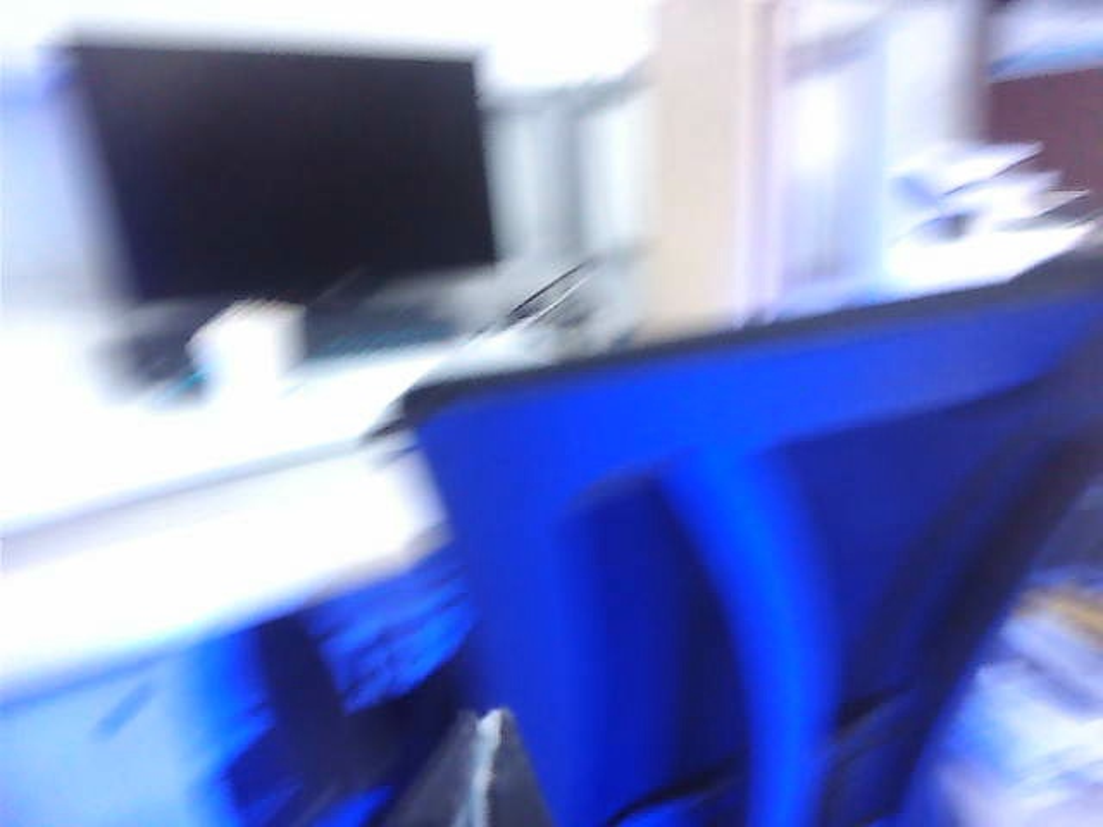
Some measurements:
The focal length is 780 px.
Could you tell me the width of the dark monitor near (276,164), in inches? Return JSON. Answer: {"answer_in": 12.1}
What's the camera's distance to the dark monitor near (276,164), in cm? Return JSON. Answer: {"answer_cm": 99.9}
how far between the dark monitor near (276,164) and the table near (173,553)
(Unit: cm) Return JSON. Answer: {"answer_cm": 55.8}
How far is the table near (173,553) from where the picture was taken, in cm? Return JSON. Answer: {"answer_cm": 65.2}
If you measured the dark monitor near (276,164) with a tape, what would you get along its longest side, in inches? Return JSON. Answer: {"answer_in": 19.3}
